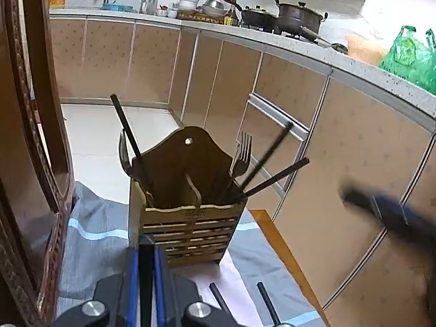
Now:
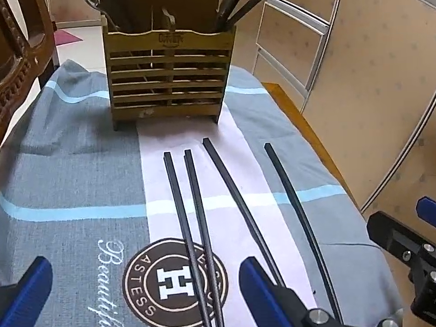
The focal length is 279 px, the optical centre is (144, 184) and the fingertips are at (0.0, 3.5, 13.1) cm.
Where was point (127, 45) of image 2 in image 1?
[159, 218]
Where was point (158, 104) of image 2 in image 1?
[175, 256]
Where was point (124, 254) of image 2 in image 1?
out of view
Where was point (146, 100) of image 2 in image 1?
[166, 254]
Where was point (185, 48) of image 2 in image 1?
[204, 218]
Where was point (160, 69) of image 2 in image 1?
[181, 233]
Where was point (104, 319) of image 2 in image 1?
out of view
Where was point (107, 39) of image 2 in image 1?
[143, 214]
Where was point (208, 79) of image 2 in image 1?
[218, 237]
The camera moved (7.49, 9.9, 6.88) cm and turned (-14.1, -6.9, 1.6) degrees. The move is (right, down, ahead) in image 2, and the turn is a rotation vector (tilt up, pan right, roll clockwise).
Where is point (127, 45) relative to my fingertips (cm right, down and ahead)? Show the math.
Match in image 1: (159, 218)
Lens distortion: too large to triangulate
Depth by eye: about 25.7 cm
Right of the camera: about -1.8 cm
Down from the camera: about -14.0 cm
From the fingertips = (right, down, depth) - fingertips = (-1.8, -14.0, 25.7) - (0.0, 3.5, 13.1) = (-1.8, -17.5, 12.6) cm
Between the fingers? no
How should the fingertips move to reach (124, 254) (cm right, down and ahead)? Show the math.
Match in image 1: out of view, so can't triangulate
Depth by eye: about 22.7 cm
Right of the camera = (x - centre x) * depth / focal length = (124 - 144) * 22.7 / 279 = -1.6 cm
Down from the camera = (y - centre y) * depth / focal length = (254 - 184) * 22.7 / 279 = 5.7 cm
From the fingertips = (right, down, depth) - fingertips = (-1.6, 5.7, 22.7) - (0.0, 3.5, 13.1) = (-1.6, 2.2, 9.6) cm
Between the fingers? no
